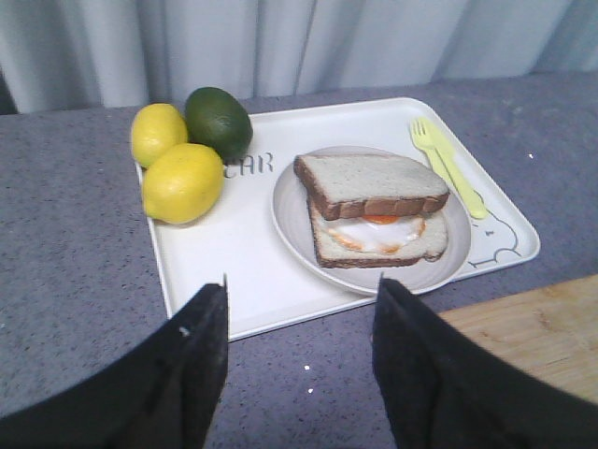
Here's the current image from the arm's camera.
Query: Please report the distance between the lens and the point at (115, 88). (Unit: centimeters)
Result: 53.0 cm
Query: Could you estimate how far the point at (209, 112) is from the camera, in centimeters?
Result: 46.0 cm
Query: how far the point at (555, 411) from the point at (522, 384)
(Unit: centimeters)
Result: 0.7 cm
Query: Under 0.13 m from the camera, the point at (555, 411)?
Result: yes
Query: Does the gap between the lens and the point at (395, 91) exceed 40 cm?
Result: yes
